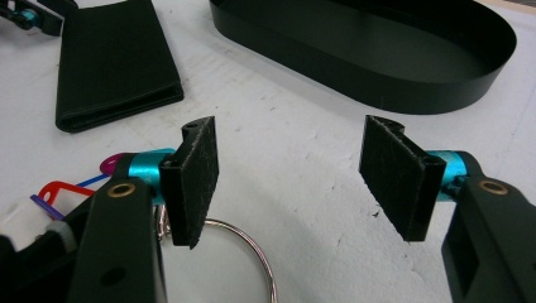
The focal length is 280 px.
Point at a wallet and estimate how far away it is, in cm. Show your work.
Position in the image: (118, 78)
Opposite edges: (58, 76), (166, 43)
Apparent size = √((166 − 58)² + (76 − 43)²) = 113 px
Physical size ≈ 9.3 cm
Depth = focal length × physical size / apparent size = 280 × 9.3 / 113 = 23.0 cm
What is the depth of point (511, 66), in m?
0.236
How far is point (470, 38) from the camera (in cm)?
25.3
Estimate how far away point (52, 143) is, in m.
0.202
